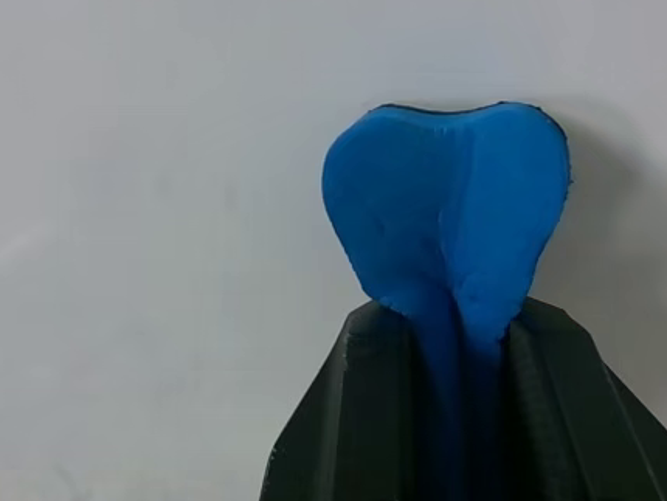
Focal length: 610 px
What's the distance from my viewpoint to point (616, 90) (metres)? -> Roughly 0.085 m
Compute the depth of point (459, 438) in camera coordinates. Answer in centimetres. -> Roughly 8.0 cm
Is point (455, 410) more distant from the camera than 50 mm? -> Yes
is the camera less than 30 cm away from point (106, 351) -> Yes
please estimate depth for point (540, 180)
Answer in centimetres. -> Roughly 7.9 cm
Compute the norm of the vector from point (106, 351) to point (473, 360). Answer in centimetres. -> Roughly 7.9 cm
